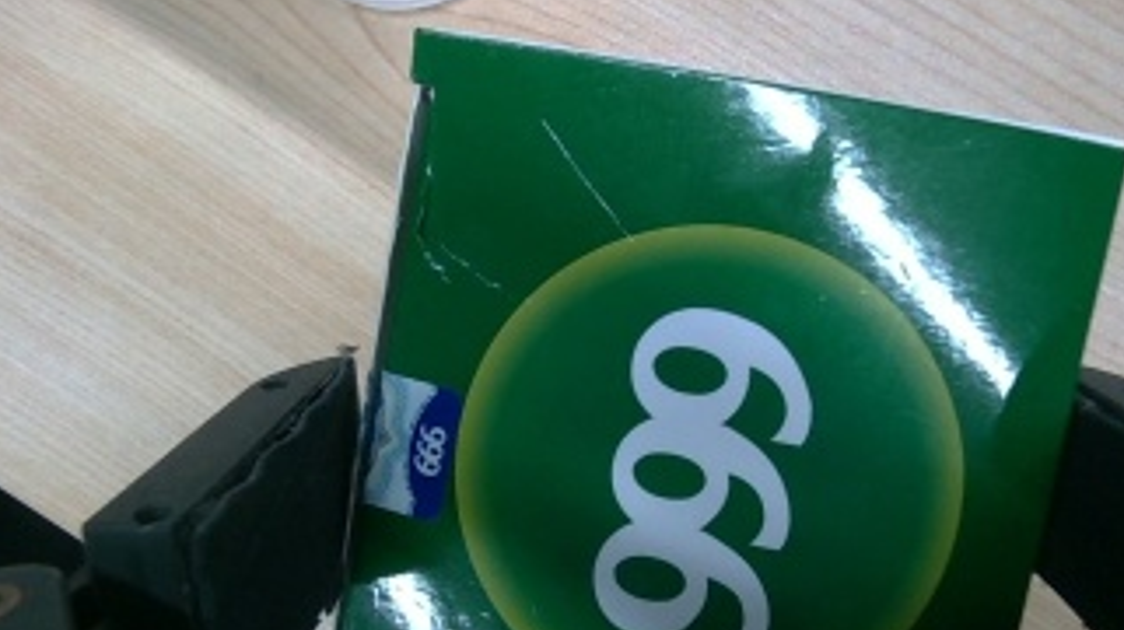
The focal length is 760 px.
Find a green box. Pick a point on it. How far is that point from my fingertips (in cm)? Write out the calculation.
Where the fingertips would meet: at (678, 401), depth ≈ 11.2 cm
Green box: at (747, 281), depth ≈ 7.2 cm
Ahead = object depth - fingertip depth = 7.2 - 11.2 = -4.0 cm
Right of the fingertips ≈ 0.3 cm
Down from the fingertips ≈ -1.4 cm
Distance = √(ahead² + right² + down²) = √((-4.0)² + 0.3² + (-1.4)²) = 4.2 cm
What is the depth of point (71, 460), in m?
0.17
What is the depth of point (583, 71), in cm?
7.0
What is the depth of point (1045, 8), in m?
0.15
